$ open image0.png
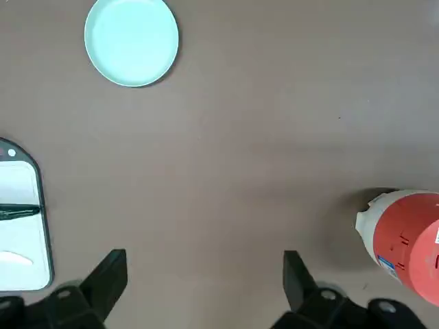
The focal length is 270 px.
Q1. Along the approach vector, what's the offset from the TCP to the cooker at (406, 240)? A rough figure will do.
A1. I'd say 0.27 m.

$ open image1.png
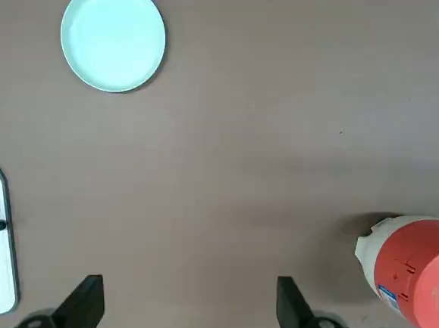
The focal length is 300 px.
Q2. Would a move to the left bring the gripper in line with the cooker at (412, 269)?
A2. No.

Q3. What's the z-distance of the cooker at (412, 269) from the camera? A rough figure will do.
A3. 0.43 m.

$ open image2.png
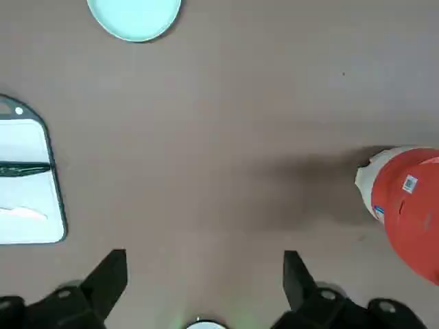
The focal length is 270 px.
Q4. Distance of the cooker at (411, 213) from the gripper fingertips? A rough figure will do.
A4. I estimate 0.40 m.

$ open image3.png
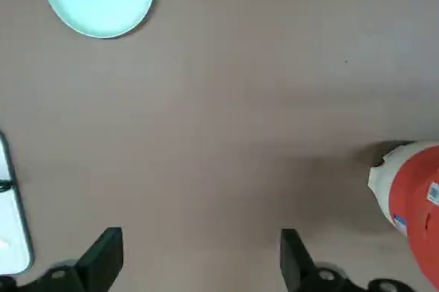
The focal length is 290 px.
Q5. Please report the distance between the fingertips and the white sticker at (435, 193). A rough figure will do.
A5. About 0.40 m from the white sticker at (435, 193).

